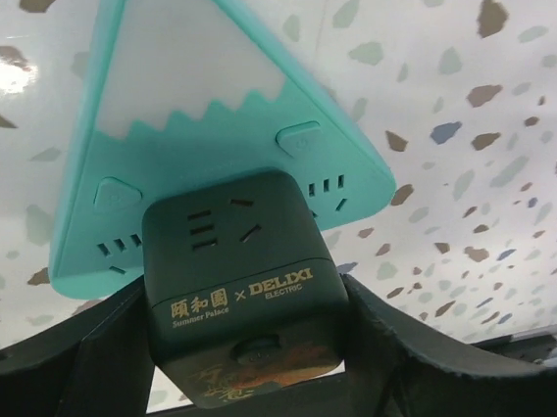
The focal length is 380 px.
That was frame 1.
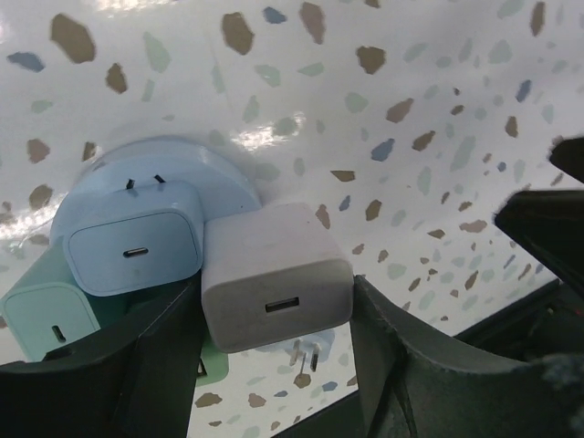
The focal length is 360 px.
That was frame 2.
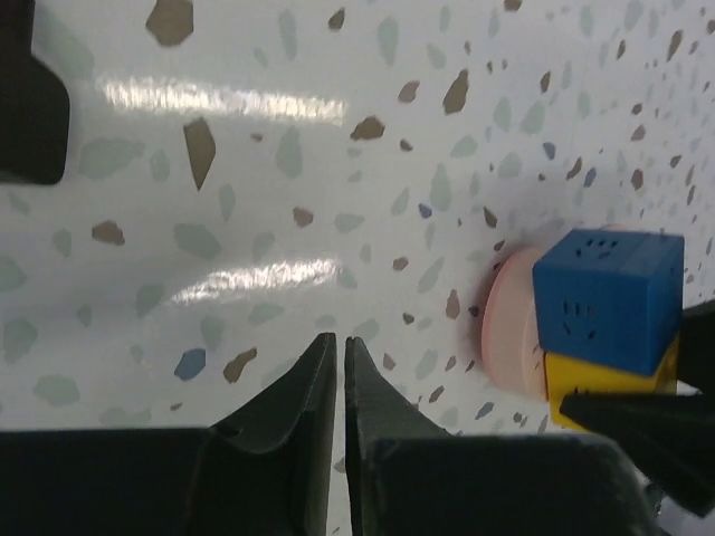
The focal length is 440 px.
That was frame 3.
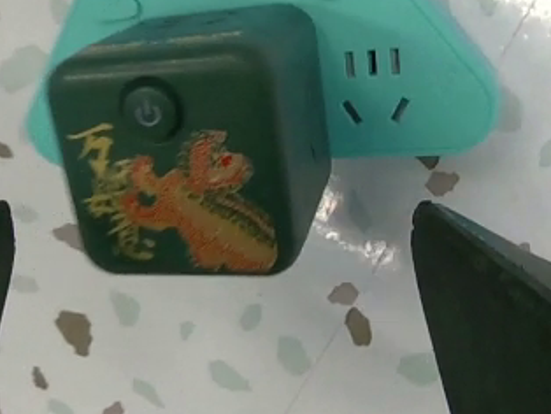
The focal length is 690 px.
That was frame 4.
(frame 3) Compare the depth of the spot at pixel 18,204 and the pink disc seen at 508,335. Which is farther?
The pink disc seen at 508,335 is more distant.
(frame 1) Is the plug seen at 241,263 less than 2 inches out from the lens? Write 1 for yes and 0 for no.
0
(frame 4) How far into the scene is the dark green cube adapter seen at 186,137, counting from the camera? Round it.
Somewhere near 6 inches.
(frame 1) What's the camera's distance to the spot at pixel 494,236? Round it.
That's 11 inches.
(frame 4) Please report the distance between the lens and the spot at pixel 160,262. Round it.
7 inches, roughly.
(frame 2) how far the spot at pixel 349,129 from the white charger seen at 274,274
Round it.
About 5 inches.
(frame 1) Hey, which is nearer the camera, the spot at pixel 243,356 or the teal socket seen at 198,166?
It's the spot at pixel 243,356.
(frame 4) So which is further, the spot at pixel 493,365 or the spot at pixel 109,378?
The spot at pixel 109,378, it's more distant.
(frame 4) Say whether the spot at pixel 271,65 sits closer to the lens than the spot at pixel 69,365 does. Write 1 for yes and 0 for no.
1
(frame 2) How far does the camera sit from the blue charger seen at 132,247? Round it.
Somewhere near 5 inches.
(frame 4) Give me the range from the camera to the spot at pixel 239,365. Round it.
It's about 10 inches away.
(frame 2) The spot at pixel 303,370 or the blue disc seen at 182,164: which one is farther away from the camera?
It would be the spot at pixel 303,370.
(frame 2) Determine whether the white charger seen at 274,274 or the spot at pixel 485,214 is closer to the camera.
Going with the white charger seen at 274,274.
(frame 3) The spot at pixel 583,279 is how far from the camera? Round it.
I'd say 9 inches.
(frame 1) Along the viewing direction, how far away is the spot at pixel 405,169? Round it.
Estimated at 9 inches.
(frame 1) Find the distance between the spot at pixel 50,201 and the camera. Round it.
About 6 inches from the camera.
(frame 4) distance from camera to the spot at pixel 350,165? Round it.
Roughly 9 inches from the viewpoint.
